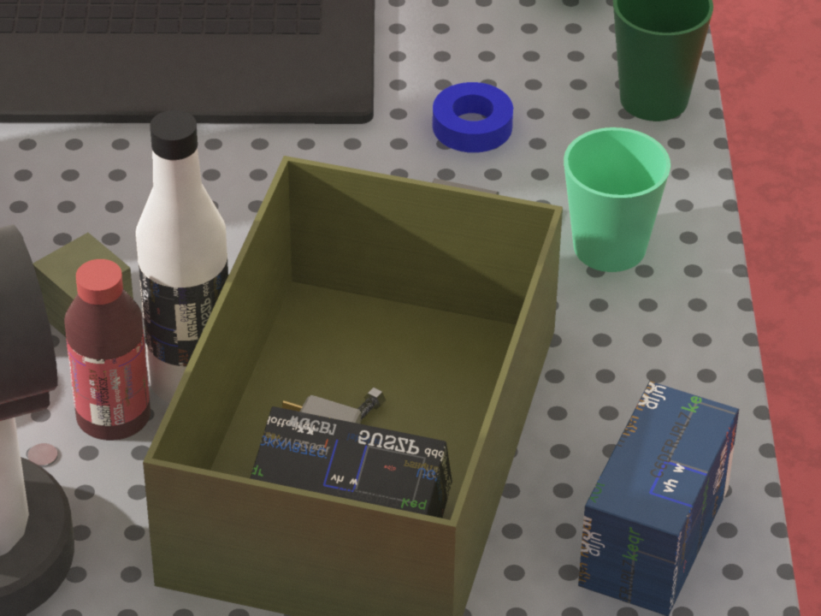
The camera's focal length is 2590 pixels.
Quick one: is the bottle at 107,354 under 0.034 m wide? Return a boolean.
Answer:
False
Work out how far the box at 657,498 is from the camera's viewpoint.
Answer:
About 1.64 m
